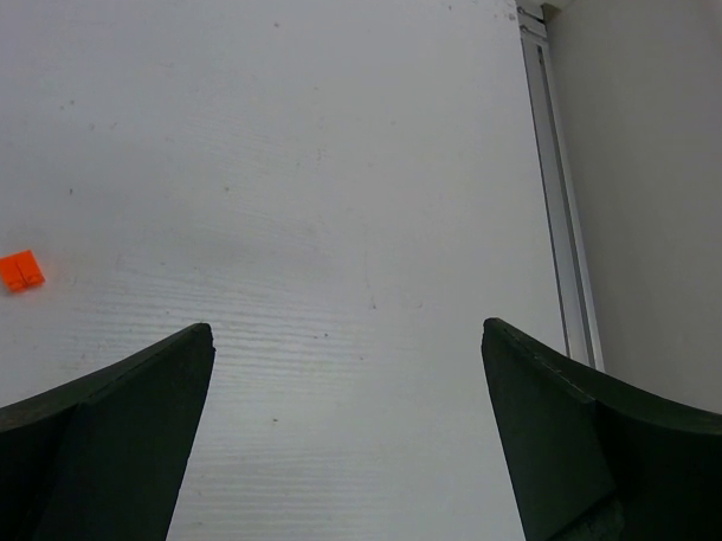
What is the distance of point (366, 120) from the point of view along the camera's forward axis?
372 millimetres

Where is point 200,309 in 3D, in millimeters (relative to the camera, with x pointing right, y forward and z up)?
(-93, 271, -23)

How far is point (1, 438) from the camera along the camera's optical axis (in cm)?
6.3

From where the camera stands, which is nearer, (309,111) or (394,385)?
(394,385)

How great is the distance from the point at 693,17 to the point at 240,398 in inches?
19.86

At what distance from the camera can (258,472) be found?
10.07 inches

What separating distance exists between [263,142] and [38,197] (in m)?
0.138

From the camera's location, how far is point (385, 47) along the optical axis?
16.08 inches

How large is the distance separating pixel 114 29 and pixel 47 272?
0.170 meters

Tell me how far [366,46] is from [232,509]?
36.0 cm

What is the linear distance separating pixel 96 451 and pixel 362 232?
26.3 cm

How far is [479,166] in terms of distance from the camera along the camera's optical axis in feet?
1.350

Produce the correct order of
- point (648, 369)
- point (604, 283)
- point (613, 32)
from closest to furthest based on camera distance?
1. point (648, 369)
2. point (604, 283)
3. point (613, 32)

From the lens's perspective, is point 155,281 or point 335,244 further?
point 335,244

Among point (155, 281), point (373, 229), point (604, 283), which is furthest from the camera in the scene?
point (604, 283)

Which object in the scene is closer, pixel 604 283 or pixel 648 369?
pixel 648 369

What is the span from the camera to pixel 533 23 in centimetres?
55.3

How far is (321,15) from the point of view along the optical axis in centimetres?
38.8

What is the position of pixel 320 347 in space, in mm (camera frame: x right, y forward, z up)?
(-26, 294, -48)

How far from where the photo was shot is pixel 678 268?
1.297ft

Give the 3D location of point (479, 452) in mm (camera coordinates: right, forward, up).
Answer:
(82, 319, -125)

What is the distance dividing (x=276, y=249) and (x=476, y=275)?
161 mm

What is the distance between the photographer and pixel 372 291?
32.4cm
